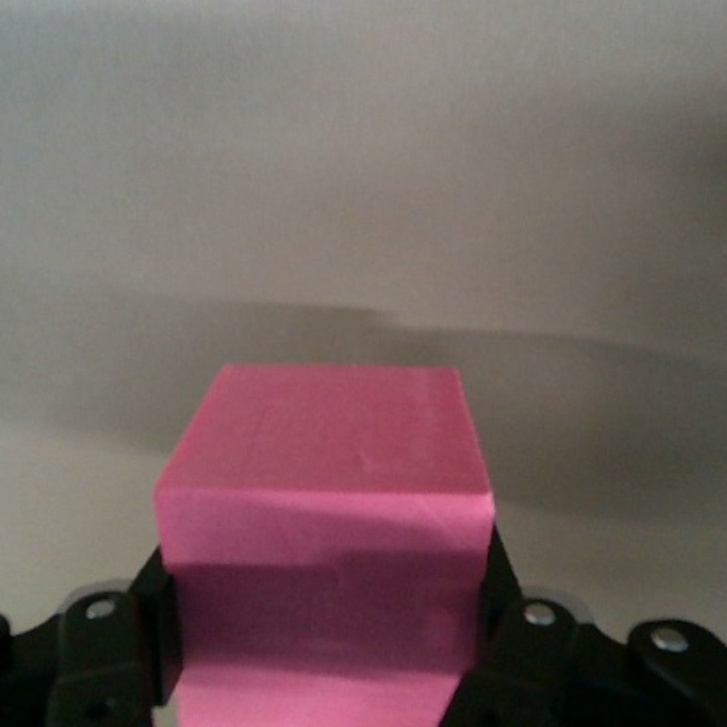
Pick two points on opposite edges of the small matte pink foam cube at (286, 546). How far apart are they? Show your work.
Physical span ~ 5.9 cm
Edge pixels: (162, 546), (486, 546)
Span in pixels = 486 - 162 = 324 px
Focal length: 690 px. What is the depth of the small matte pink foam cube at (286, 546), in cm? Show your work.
Distance from the camera = focal length * physical span / span in pixels = 690 * 5.9 / 324 = 12.6 cm
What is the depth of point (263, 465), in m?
0.13
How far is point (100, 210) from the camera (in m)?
0.22
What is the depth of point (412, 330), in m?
0.23
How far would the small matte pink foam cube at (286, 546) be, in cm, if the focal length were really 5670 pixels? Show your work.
Distance from the camera = focal length * physical span / span in pixels = 5670 * 5.9 / 324 = 103.2 cm
